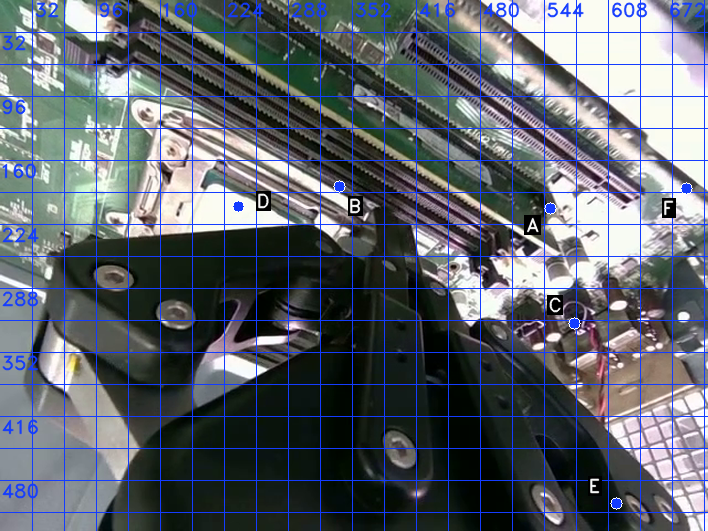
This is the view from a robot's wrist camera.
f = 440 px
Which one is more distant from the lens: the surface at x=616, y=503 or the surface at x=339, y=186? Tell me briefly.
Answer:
Looks like the surface at x=339, y=186.
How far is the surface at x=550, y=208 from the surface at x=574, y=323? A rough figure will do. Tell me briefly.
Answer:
About 6 cm.
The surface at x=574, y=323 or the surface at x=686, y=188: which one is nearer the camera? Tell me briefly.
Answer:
Closer: the surface at x=686, y=188
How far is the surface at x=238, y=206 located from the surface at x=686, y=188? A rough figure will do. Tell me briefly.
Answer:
Around 15 cm.
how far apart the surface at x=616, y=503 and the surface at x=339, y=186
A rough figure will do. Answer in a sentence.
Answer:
The distance is about 12 cm.
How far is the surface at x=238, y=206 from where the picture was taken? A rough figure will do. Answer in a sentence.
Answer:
It's about 16 cm away.
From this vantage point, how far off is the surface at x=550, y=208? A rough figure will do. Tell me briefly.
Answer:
14 cm, roughly.
